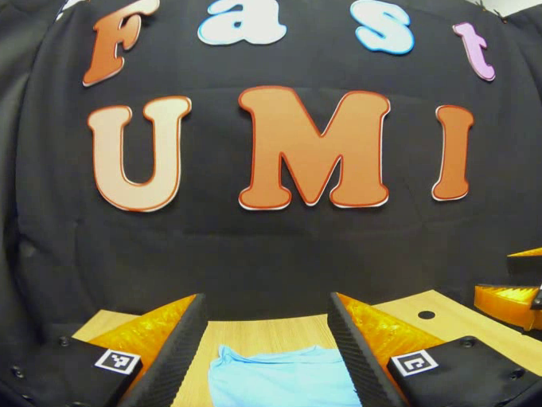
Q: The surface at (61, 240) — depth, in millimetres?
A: 574 mm
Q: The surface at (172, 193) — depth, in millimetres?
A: 566 mm
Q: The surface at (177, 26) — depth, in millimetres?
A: 484 mm
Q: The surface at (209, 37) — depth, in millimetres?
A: 492 mm
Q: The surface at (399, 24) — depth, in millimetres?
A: 465 mm
